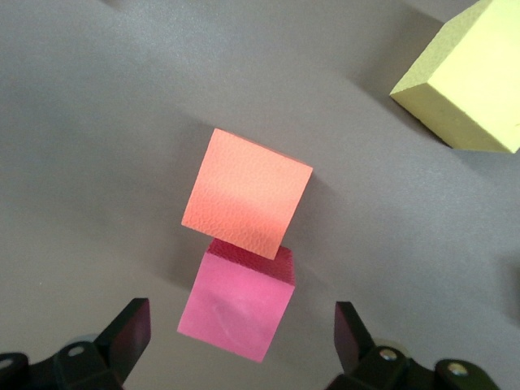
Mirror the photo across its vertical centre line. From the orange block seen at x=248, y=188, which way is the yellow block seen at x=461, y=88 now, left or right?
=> Left.
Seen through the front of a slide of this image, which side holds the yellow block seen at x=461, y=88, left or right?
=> Right.
